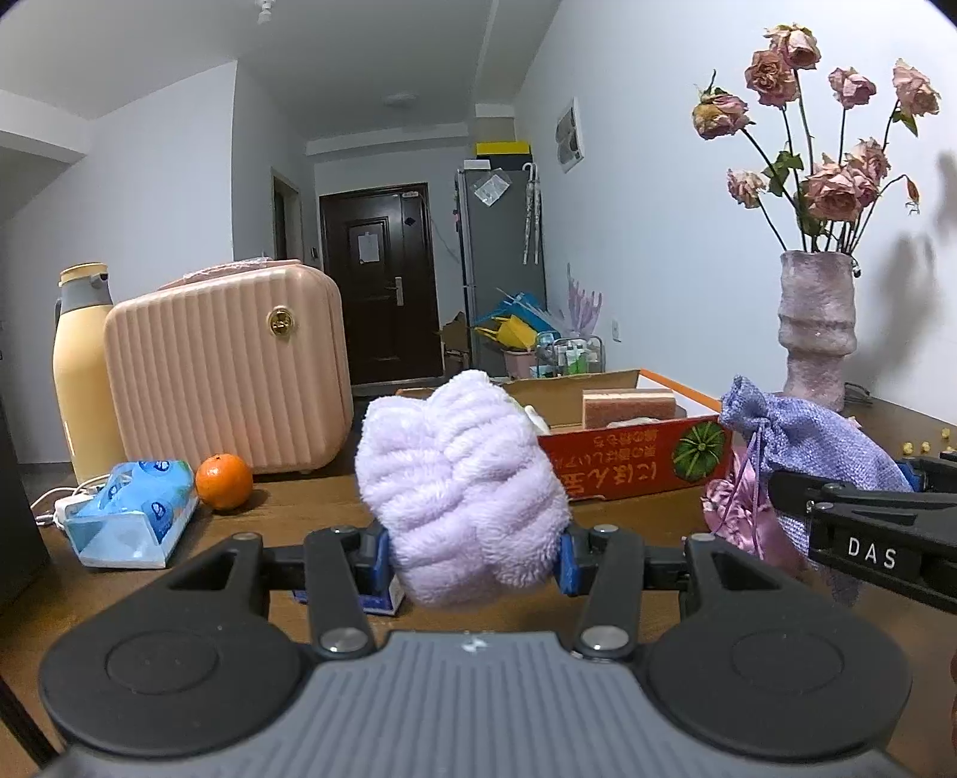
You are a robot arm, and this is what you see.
[request] Can you estimate how wide the fluffy lilac headband actually is?
1) 1.1 inches
2) 1.9 inches
[reply] 2
[request] If you measured straight from the pink suitcase at <227, 360> to the blue tissue pack at <134, 522> with a ruler, what would you get?
1) 5.4 inches
2) 8.3 inches
[reply] 2
[request] The fluffy lilac headband and the blue tissue pack: which is further from the camera?
1) the blue tissue pack
2) the fluffy lilac headband
[reply] 1
